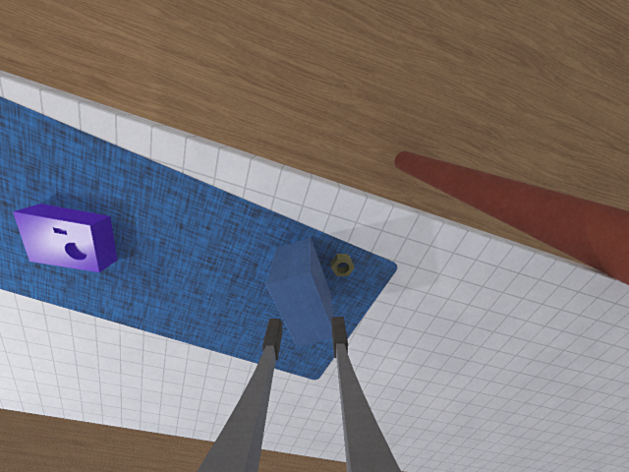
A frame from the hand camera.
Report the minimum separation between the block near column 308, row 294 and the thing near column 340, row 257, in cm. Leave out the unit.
1.4
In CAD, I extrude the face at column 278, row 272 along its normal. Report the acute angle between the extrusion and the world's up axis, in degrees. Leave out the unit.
90
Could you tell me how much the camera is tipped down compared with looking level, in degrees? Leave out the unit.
65
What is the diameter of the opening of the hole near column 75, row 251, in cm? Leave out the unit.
2.3
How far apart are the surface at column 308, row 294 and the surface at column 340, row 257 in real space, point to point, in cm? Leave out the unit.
7.9
